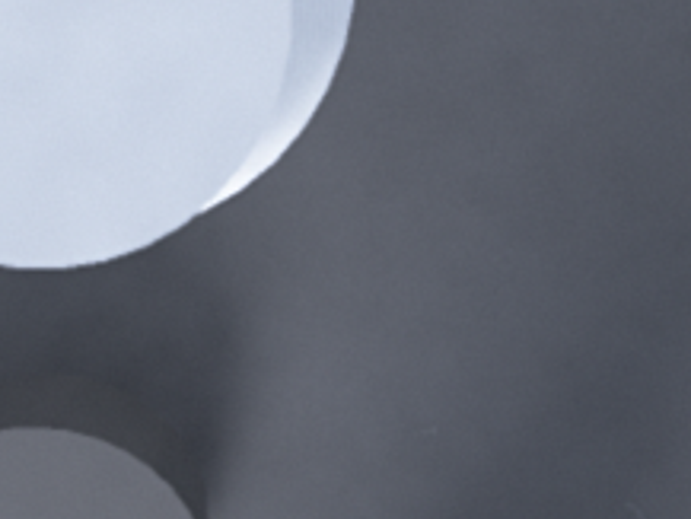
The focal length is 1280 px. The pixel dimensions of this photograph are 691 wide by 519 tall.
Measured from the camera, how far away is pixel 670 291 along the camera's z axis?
222 mm

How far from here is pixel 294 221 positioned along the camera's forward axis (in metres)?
0.21

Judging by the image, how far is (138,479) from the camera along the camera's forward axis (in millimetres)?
196

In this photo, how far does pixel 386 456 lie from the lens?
22.5 cm

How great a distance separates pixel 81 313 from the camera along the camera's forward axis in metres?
0.21

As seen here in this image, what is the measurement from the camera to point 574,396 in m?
0.23
